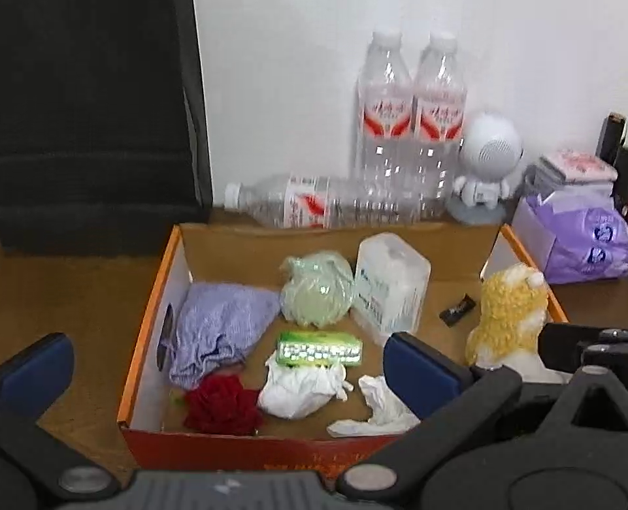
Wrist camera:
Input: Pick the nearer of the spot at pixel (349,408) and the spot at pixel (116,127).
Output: The nearer one is the spot at pixel (349,408).
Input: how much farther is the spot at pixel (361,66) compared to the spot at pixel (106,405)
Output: It's 18.1 centimeters deeper.
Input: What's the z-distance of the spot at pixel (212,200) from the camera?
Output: I'd say 61.8 centimeters.
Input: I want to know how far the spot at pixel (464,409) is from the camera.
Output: Its depth is about 8.4 centimeters.
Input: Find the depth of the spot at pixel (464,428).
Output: Estimated at 7.8 centimeters.
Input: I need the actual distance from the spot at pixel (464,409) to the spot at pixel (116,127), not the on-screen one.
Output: ~44.1 centimeters
